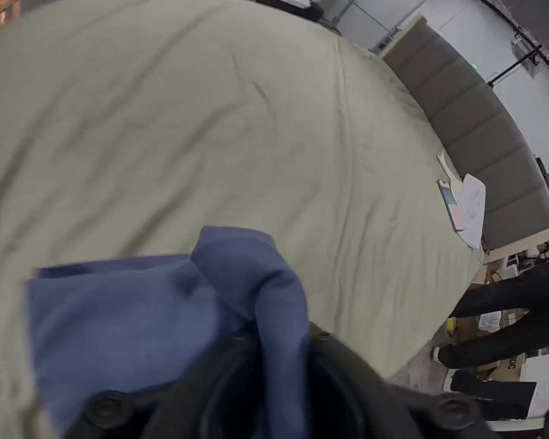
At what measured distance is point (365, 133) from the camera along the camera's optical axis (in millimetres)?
403

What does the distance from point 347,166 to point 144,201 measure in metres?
0.283

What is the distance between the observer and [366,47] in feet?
6.647

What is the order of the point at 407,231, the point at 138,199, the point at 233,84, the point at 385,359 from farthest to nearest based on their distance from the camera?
1. the point at 407,231
2. the point at 233,84
3. the point at 385,359
4. the point at 138,199

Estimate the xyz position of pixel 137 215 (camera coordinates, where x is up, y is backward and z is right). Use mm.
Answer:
(5, -171, -121)

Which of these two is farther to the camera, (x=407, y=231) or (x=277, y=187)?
(x=407, y=231)

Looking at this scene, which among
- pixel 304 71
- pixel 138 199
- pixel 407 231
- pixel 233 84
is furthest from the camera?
pixel 304 71

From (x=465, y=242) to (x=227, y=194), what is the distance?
683 mm

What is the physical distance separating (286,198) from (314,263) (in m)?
0.079

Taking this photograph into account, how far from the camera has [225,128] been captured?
251mm

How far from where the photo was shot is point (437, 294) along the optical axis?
1.082 ft

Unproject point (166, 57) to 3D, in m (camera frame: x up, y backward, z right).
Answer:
(0.260, -0.263, -0.174)

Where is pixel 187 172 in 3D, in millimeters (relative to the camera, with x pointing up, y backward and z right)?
(48, -208, -88)

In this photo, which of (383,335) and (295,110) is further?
(295,110)

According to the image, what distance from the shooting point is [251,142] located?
26.0 centimetres

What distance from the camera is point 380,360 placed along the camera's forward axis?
0.219m

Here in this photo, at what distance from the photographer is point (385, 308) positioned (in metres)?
0.253

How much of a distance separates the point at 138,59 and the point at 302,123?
0.936 ft

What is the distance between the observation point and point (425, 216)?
402 mm

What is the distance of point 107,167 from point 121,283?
12.5 centimetres

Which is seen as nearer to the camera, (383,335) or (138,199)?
(138,199)

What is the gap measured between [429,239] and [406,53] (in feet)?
3.425

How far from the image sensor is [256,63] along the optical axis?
1.139 feet
